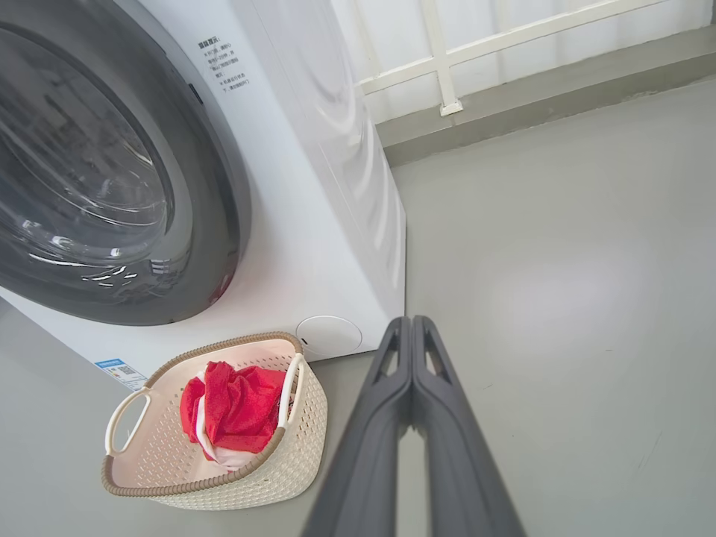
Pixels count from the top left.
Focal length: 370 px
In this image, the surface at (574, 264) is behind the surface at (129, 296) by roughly 10 centimetres.
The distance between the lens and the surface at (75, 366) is 107 centimetres.
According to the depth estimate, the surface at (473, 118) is 116 centimetres from the camera.
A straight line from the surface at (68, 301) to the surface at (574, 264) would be 84 centimetres long.
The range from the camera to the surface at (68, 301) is 58 centimetres.
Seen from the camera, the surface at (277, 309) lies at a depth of 60 centimetres.
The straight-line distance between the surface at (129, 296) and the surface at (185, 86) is 33 centimetres.
